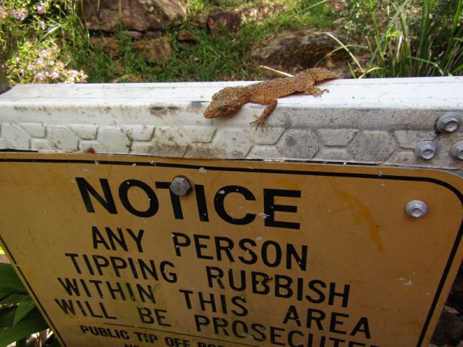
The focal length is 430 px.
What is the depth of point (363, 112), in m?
0.23
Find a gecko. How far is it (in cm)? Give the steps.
Pixel: (268, 92)
Edges: (204, 111), (337, 75)
Size in pixels = √((337 − 204)² + (111 − 75)²) = 138 px
True size ≈ 8.5 cm
Distance = focal length × true size ÷ size in pixels = 430 × 8.5 ÷ 138 = 26.5 cm
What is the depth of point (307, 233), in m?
0.28
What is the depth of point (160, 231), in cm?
30.3
